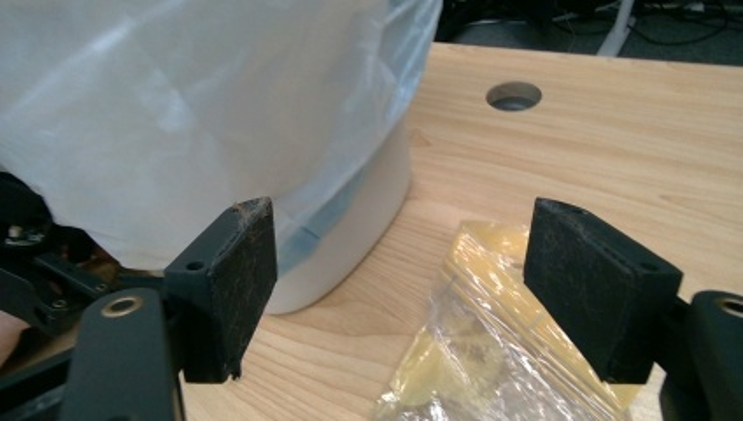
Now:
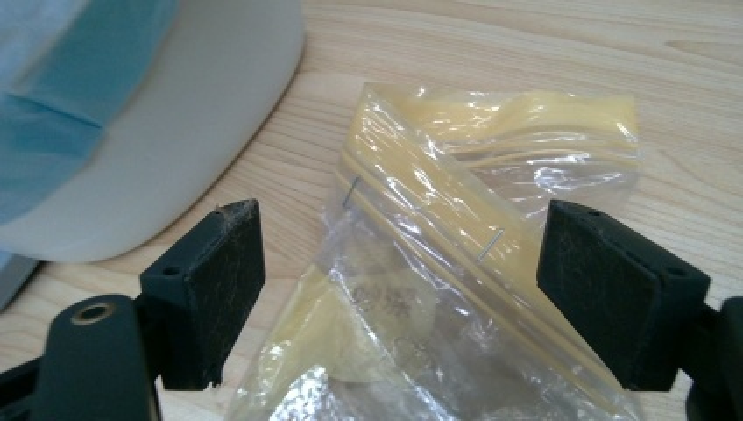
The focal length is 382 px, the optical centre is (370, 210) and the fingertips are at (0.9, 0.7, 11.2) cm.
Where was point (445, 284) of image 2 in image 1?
[508, 342]
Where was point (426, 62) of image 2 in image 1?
[492, 198]
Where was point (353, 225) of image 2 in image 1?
[449, 303]
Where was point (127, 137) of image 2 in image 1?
[327, 243]
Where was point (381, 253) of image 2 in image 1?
[467, 322]
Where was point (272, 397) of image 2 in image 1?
[399, 406]
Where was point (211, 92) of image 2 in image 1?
[365, 216]
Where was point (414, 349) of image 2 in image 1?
[488, 384]
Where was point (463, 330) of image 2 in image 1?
[519, 373]
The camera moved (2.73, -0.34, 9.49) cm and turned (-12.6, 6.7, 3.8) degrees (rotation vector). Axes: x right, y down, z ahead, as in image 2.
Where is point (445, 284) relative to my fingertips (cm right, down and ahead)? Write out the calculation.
Match in image 1: (508, 342)
Lens distortion: small
With the camera's turn undone = (508, 342) rotated by (12.6, -6.7, -3.8) degrees = (459, 243)
Parallax in y = 243 - 284 = -41 px
Pixels from centre = 243 - 210 = 33 px
Depth = (focal length · move down - pixels from centre · move ahead) / parallax = (382 · (-0.34) - 33 · 9.49) / (-41) = (-129.88 - 313.17) / (-41) = -443.05 / (-41) = 10.8 cm
Right of the camera = (x - centre x) · depth / focal length = (445 - 370) · 10.8 / 382 = 2.1 cm
Down from the camera = (y - centre y) · depth / focal length = (284 - 210) · 10.8 / 382 = 2.1 cm
Offset = (right, down, depth) - fingertips = (2.1, 2.1, 10.8) - (0.9, 0.7, 11.2) = (1.2, 1.4, -0.4) cm
Between the fingers? maybe
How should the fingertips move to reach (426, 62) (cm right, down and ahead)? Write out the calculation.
Match in image 1: (492, 198)
Lens distortion: small
With the camera's turn undone = (492, 198) rotated by (12.6, -6.7, -3.8) degrees = (444, 107)
Parallax in y = 107 - 62 = 45 px
Pixels from centre = 107 - 210 = -103 px
Depth = (focal length · move down - pixels from centre · move ahead) / parallax = (382 · (-0.34) - (-103) · 9.49) / 45 = (-129.88 - (-977.47)) / 45 = 847.59 / 45 = 18.8 cm
Right of the camera = (x - centre x) · depth / focal length = (426 - 370) · 18.8 / 382 = 2.8 cm
Down from the camera = (y - centre y) · depth / focal length = (62 - 210) · 18.8 / 382 = -7.3 cm
Offset = (right, down, depth) - fingertips = (2.8, -7.3, 18.8) - (0.9, 0.7, 11.2) = (1.9, -8.0, 7.6) cm
Between the fingers? no
